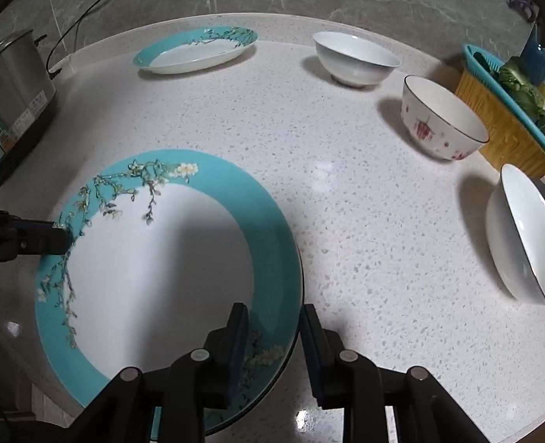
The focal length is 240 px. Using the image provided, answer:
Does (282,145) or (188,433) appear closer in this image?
(188,433)

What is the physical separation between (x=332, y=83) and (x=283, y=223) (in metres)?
0.26

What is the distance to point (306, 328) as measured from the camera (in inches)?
3.82

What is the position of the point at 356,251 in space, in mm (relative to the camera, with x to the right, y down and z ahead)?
(64, 22, 175)

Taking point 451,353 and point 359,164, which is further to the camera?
point 359,164

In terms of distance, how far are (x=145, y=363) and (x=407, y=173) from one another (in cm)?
28.5

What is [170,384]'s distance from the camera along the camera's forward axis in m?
0.06

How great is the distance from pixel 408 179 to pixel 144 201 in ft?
0.81

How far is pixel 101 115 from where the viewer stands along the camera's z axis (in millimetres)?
264

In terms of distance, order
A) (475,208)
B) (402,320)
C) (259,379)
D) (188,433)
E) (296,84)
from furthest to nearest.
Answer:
(296,84) → (475,208) → (402,320) → (259,379) → (188,433)

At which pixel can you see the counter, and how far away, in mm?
[349, 222], 187 mm

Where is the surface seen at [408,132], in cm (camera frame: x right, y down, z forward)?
(17.0, -11.7, 25.7)

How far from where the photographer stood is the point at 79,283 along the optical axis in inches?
5.61

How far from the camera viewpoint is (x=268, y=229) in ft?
0.53

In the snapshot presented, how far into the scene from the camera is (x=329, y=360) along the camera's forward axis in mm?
73

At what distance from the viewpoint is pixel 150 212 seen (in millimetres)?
178

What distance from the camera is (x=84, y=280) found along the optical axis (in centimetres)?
14.5

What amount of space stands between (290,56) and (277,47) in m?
0.06
